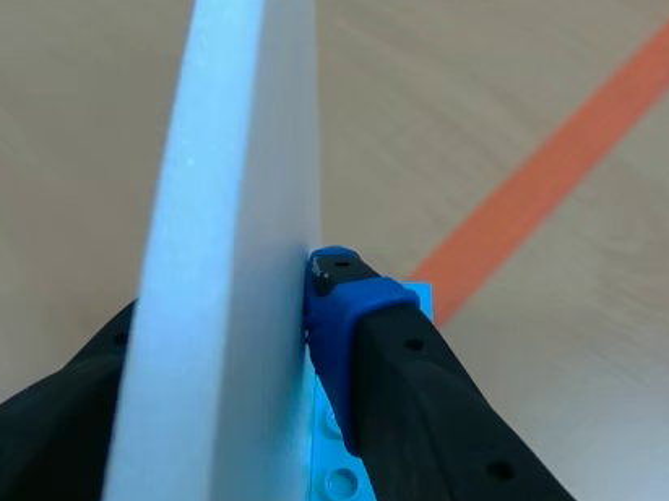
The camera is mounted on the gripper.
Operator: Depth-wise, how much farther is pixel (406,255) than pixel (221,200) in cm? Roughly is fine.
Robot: ~14 cm
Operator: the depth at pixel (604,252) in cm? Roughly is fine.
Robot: ~20 cm
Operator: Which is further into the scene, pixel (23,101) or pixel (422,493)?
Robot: pixel (23,101)
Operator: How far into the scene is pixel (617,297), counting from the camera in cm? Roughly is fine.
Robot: ~19 cm
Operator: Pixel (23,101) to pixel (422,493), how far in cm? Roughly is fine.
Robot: ~25 cm
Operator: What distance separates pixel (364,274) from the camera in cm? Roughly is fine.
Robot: ~11 cm
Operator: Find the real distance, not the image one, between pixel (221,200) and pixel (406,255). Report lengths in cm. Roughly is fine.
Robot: ~14 cm
